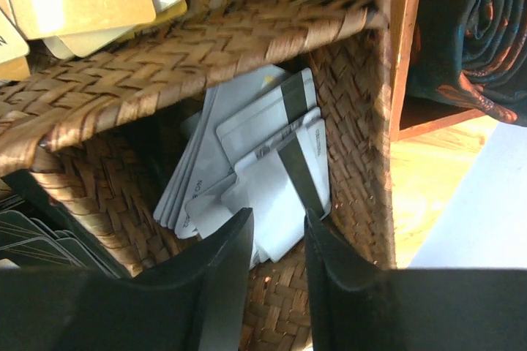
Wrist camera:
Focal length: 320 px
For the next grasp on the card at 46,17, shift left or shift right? left
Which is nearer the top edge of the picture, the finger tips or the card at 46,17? the card at 46,17
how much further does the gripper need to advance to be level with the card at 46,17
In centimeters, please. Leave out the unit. 2.5
